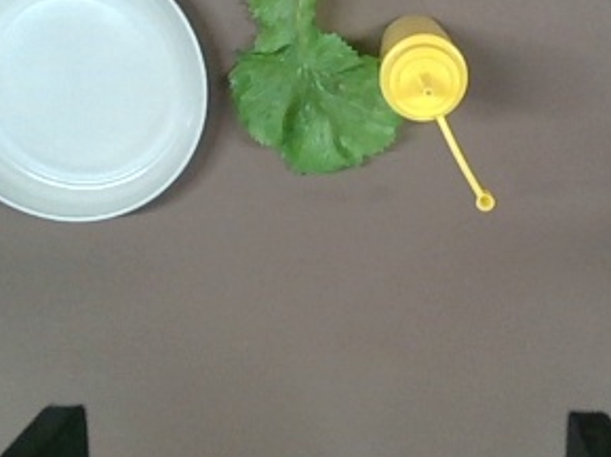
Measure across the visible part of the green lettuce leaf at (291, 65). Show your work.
Physical size ≈ 8.9 cm
Edge pixels: (233, 94), (344, 40)
Size in pixels = √((344 - 233)² + (94 - 40)²) = 123 px
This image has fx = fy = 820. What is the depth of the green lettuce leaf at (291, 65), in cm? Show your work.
Distance = focal length · physical size / size in pixels = 820 · 8.9 / 123 = 59.3 cm
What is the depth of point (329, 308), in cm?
62.5
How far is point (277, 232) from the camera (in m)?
0.611
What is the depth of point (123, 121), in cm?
58.4
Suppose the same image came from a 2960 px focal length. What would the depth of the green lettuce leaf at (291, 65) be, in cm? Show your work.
Distance = focal length · physical size / size in pixels = 2960 · 8.9 / 123 = 214.2 cm
